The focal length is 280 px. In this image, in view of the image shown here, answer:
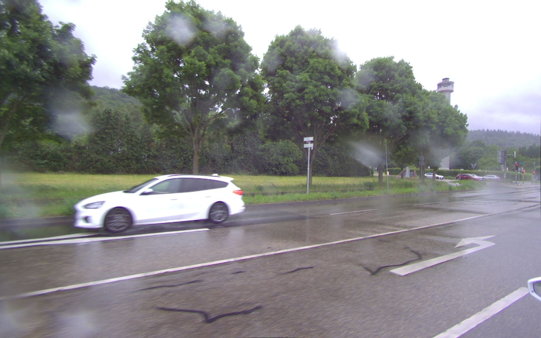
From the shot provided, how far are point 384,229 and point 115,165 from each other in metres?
42.1

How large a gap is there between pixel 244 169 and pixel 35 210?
4418cm

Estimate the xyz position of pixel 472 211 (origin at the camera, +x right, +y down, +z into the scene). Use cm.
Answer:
(792, 155, 1099)

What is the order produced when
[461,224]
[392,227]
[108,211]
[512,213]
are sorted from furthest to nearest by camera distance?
[512,213] → [108,211] → [461,224] → [392,227]

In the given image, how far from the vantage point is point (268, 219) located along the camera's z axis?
936 centimetres

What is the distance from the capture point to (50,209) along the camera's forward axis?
29.5 feet

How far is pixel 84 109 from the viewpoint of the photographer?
1578cm

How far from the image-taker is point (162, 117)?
1567cm

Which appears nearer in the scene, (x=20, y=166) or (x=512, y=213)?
(x=512, y=213)

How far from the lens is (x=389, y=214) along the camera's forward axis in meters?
10.1

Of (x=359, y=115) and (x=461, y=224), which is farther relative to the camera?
(x=359, y=115)

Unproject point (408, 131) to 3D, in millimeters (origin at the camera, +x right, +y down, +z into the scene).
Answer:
(12668, -3568, 25934)

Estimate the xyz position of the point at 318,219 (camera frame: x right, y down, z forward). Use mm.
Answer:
(1466, 1486, 8837)

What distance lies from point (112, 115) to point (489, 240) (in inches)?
1847

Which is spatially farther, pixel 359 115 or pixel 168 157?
pixel 168 157

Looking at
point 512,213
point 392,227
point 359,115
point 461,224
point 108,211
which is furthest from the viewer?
point 359,115

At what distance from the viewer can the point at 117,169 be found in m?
40.5

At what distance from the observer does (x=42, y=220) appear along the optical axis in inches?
340

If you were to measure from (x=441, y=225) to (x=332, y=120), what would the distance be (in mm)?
14086

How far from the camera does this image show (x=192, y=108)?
16.6 meters

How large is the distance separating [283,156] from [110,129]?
98.3ft

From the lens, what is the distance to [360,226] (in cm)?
778

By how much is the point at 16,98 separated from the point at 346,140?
80.5 feet
